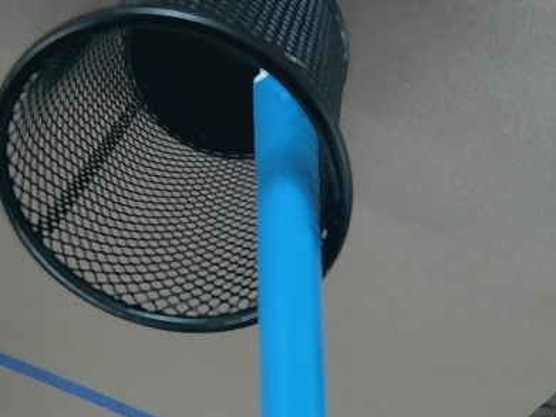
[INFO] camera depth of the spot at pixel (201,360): 0.319 meters
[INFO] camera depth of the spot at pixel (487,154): 0.238 meters
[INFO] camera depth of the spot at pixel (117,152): 0.207 meters
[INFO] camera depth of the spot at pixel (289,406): 0.136 meters
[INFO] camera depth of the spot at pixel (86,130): 0.195 meters
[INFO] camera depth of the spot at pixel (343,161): 0.147 meters
